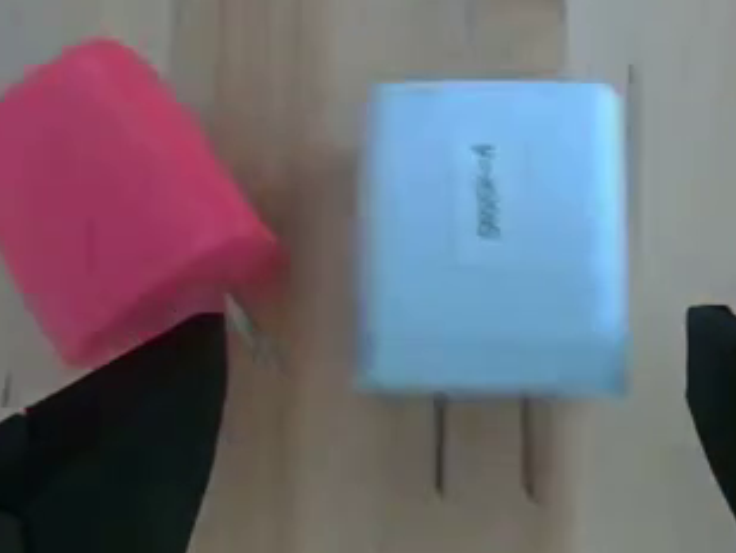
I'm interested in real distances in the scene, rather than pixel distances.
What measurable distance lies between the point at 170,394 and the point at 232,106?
7.4 cm

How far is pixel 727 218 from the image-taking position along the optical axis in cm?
13.0

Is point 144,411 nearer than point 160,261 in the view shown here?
Yes

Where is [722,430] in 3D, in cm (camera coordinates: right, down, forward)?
(4.5, 1.9, 9.6)

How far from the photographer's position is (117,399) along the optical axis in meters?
0.08

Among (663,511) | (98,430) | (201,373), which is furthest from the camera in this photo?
(663,511)

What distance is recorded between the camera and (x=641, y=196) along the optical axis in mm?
133

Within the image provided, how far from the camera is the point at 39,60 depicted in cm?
15.1

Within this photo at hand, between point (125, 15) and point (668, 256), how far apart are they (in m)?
0.11

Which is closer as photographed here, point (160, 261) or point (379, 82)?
point (160, 261)

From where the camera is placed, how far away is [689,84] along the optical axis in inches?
5.25

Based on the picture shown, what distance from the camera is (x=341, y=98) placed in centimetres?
14.2

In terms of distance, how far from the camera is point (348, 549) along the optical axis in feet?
0.44

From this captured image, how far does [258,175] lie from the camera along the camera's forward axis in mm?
143

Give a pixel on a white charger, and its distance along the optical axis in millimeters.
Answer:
[494,237], 109 millimeters

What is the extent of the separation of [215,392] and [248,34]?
0.07 metres

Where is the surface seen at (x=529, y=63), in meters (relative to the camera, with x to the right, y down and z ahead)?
(0.030, -0.039, 0.138)

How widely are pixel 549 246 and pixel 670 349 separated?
3.7 centimetres

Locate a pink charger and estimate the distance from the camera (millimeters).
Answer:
[108, 237], 109 millimeters
